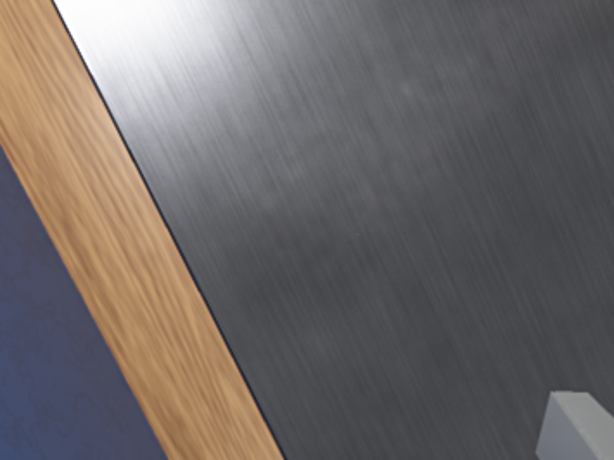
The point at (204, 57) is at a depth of 11.0 inches.
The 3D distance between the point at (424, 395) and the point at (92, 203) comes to 34.8 inches.
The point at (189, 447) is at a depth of 43.9 inches.
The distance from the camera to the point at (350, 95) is 11.2 inches.
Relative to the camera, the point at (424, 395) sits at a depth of 11.8 inches.
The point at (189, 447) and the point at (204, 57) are 38.3 inches apart.
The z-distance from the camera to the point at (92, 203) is 41.9 inches.
